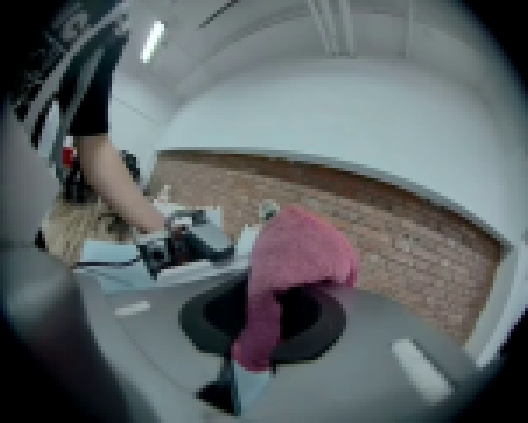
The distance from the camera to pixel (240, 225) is 88.3 cm.
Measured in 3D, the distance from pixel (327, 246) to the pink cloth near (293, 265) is 3.0 cm.
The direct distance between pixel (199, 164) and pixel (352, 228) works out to 160.3 cm.
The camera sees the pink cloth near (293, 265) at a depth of 7.5 cm.
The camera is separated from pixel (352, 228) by 57.3 cm.
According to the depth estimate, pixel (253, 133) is 83.6 cm from the camera.
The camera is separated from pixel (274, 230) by 10.2 cm.
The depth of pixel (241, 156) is 102.8 cm.
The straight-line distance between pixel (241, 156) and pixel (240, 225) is 59.2 cm.
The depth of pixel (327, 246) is 8.4 cm.
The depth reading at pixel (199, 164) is 134.2 cm.
